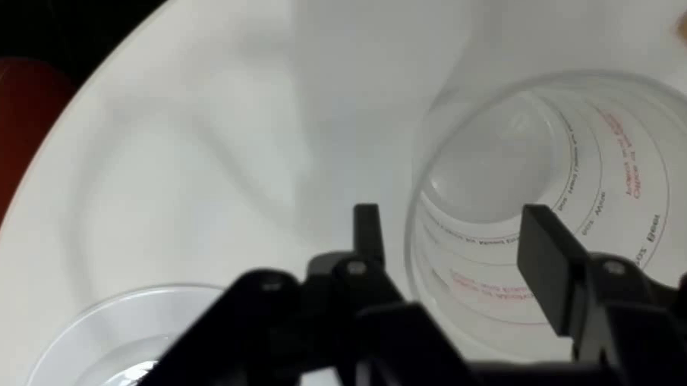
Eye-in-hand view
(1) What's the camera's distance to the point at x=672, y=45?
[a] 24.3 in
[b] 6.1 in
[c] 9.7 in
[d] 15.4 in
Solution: [c]
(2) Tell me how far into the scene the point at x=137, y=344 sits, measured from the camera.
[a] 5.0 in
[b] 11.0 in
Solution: [b]
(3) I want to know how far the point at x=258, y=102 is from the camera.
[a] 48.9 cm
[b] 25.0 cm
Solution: [b]
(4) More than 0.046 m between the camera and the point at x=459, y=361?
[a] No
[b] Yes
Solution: [b]
